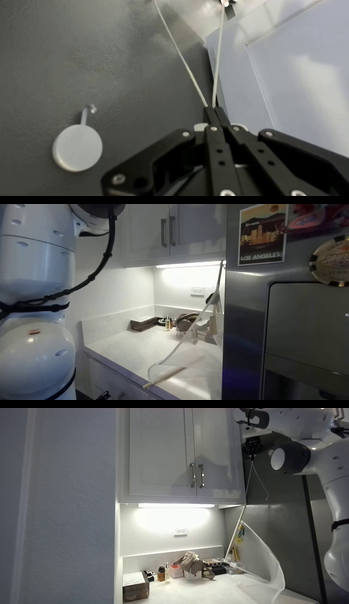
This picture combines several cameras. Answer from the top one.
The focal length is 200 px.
Report the point-to-point distance between the round white fixture at (77,148) and pixel (300,61).

It's about 27.0 cm.

Hey, which is nearer the camera, the round white fixture at (77,148) or pixel (300,61)?

I'd say the round white fixture at (77,148).

Is pixel (333,90) nearer the camera than pixel (299,183) is?

No.

Which of these is closer to the viewer: pixel (151,93) or pixel (233,19)?

That's pixel (151,93).

Could you work out the distance between pixel (333,90) and pixel (14,184)?

~29.4 cm

